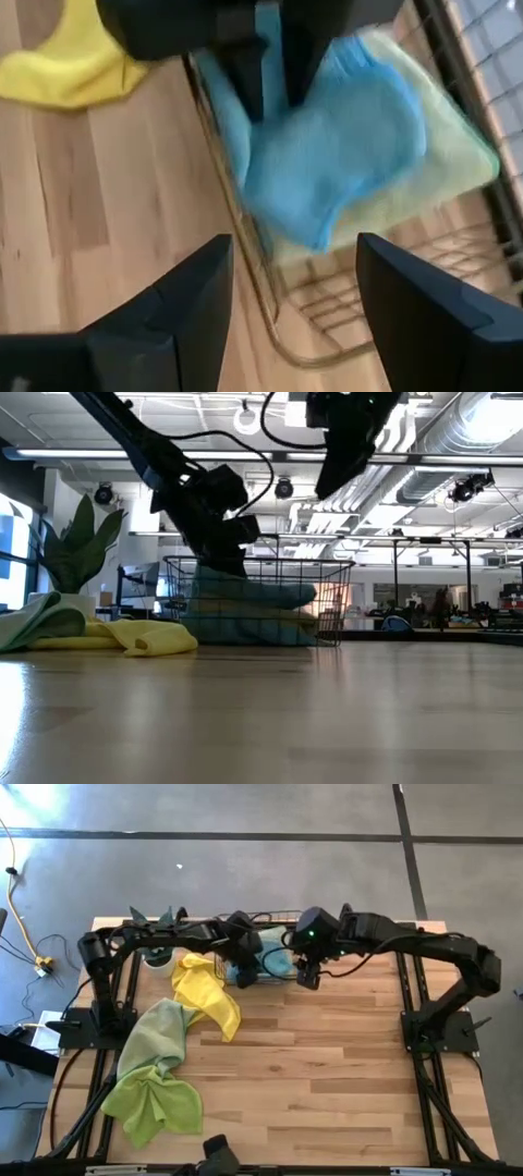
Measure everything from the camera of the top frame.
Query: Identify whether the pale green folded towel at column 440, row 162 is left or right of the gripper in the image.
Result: right
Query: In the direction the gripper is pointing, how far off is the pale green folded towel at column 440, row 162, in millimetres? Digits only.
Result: 182
